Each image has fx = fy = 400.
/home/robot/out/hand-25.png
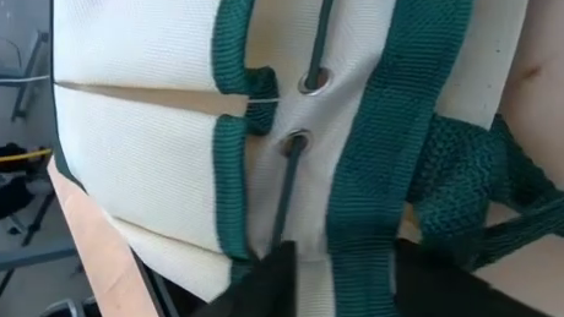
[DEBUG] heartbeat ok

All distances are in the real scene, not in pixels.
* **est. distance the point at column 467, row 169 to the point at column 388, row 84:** 3 centimetres
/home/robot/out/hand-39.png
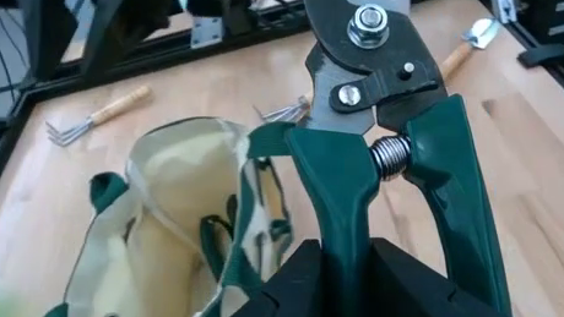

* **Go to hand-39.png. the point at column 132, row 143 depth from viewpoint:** 55 centimetres
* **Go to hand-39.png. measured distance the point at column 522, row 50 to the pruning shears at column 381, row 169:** 50 centimetres
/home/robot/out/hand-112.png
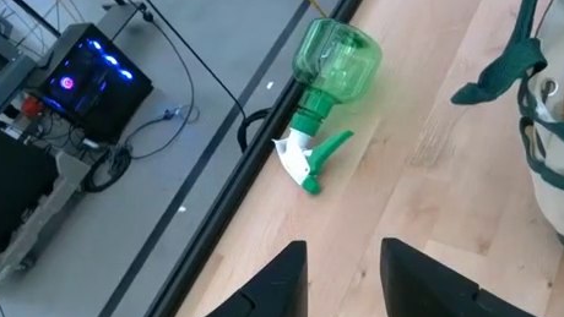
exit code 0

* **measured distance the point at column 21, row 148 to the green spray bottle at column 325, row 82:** 211 centimetres
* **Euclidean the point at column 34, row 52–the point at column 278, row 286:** 293 centimetres
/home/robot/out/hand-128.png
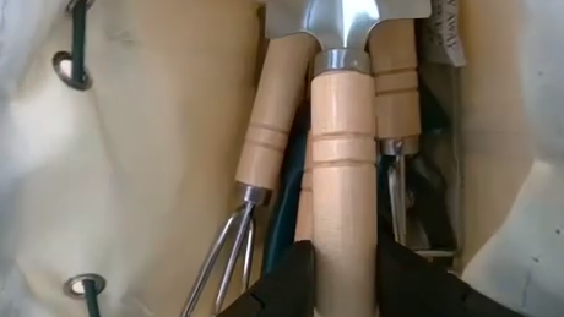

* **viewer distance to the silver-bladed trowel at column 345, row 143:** 10 centimetres
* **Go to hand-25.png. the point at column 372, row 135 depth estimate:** 10 centimetres
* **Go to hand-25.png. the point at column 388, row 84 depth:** 10 centimetres
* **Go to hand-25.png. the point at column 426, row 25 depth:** 10 centimetres
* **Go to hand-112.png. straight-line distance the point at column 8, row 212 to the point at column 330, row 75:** 218 centimetres
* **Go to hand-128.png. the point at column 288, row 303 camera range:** 7 centimetres
